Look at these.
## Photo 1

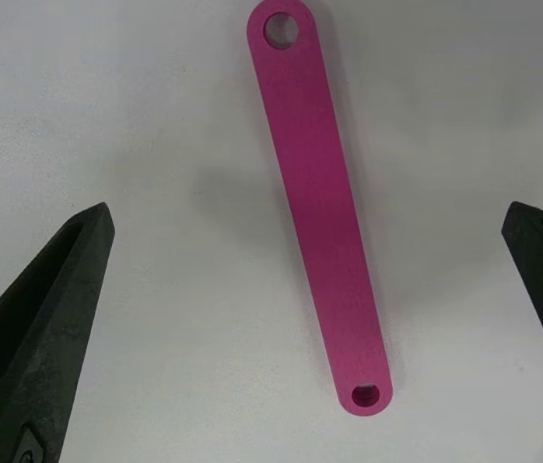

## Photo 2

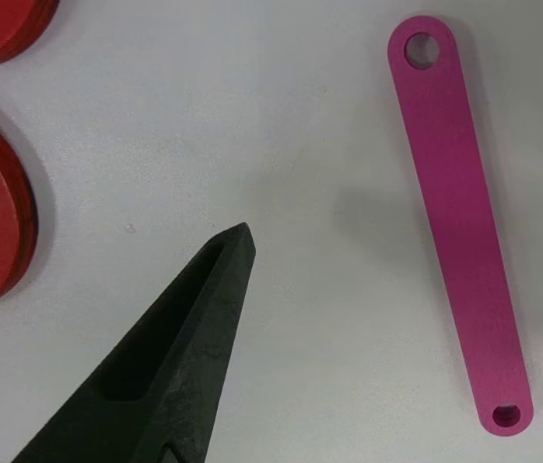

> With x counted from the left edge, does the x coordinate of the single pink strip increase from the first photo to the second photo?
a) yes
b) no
a
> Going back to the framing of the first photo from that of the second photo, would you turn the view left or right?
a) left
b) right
b
